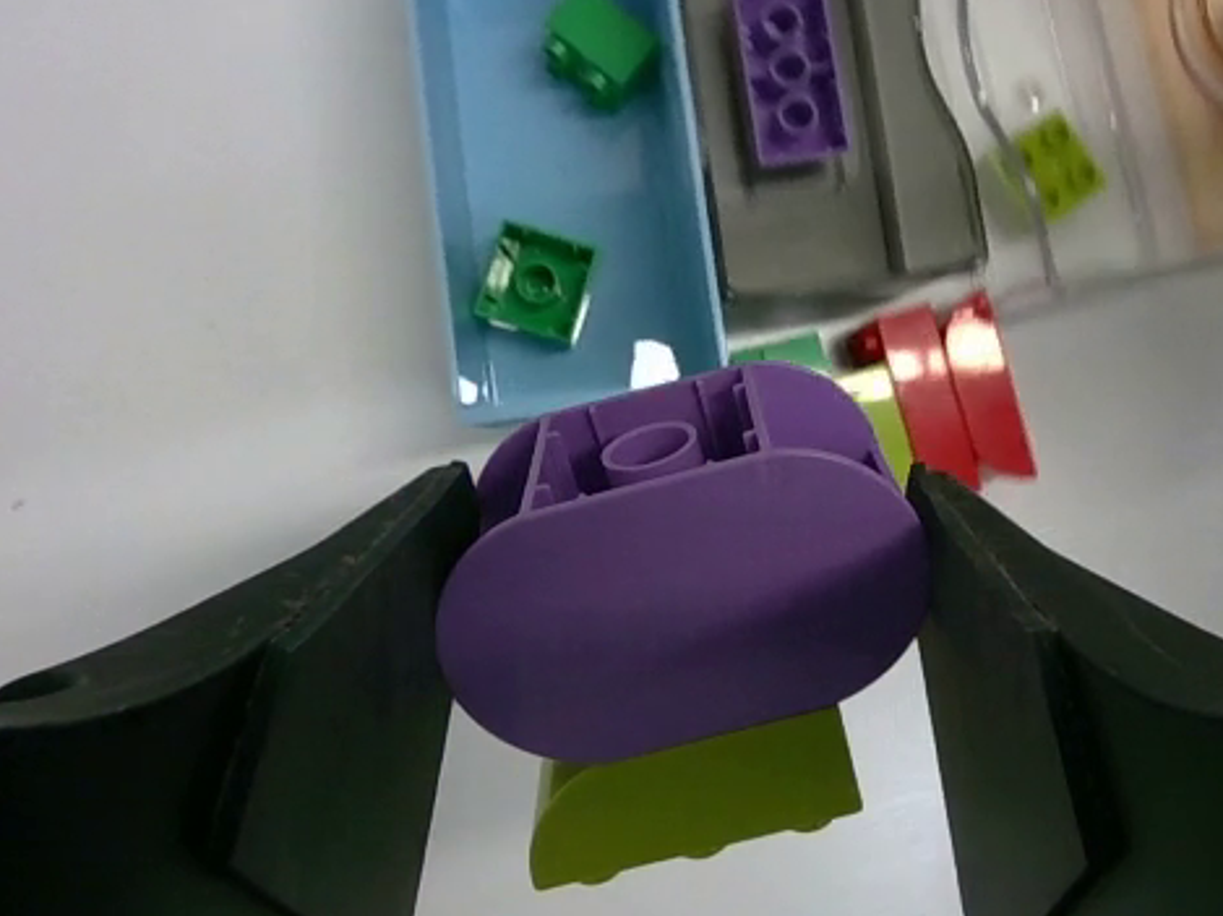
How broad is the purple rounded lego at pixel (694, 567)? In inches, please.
2.2 inches
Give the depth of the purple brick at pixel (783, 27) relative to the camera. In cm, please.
34.4 centimeters
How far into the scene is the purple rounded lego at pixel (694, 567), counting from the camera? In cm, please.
11.9 centimeters
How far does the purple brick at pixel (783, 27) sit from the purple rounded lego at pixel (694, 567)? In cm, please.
26.4 centimeters
